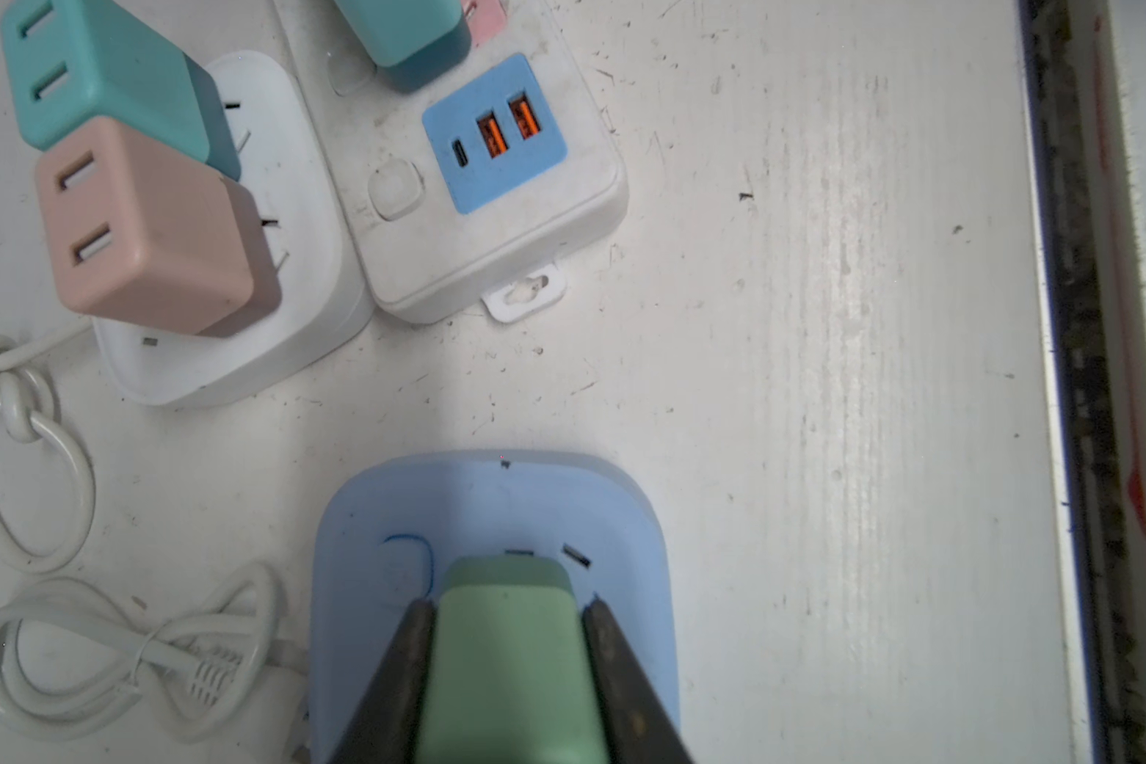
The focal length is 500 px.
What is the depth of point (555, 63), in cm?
13.7
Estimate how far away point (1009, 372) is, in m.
0.129
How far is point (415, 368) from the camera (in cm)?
17.1
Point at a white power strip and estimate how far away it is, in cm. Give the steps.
Location: (443, 257)
Opposite edges: (319, 135), (568, 50)
Span in pixels = sqrt((568 - 319)^2 + (135 - 50)^2) = 263 px
Actual span: about 7.8 cm
Distance = focal length * actual span / span in pixels = 500 * 7.8 / 263 = 14.8 cm
